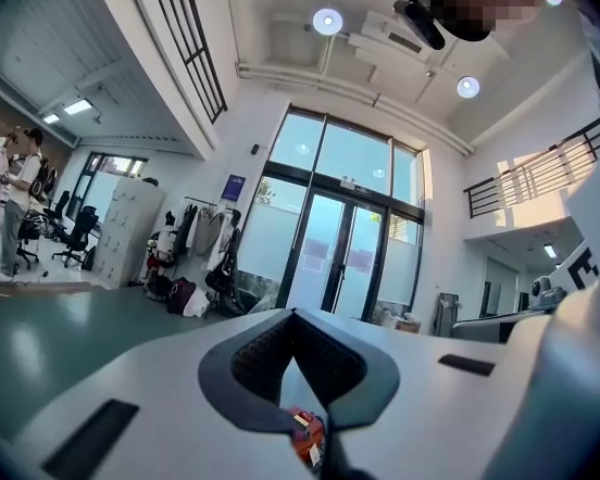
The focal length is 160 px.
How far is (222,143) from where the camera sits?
8.589 ft

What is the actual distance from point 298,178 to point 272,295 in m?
2.206

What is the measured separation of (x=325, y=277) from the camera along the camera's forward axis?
2906 mm

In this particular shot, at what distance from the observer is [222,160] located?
2.578 meters

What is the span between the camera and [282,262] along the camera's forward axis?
9.376ft

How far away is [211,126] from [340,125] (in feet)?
9.322

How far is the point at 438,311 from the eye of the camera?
2.726 m

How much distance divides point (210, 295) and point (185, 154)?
2.619 meters

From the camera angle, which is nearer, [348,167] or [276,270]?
[276,270]

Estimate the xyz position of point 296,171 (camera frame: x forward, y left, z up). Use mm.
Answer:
(3007, 67, 1328)

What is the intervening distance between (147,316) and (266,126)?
3557mm

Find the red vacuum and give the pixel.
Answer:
(309,439)

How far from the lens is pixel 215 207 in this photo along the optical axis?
2204 mm

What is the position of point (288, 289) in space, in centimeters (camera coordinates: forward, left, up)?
(278.9, 19.3, -85.6)

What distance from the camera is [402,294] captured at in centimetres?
303.2

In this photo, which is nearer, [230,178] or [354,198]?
[230,178]

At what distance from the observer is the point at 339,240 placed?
3.001m
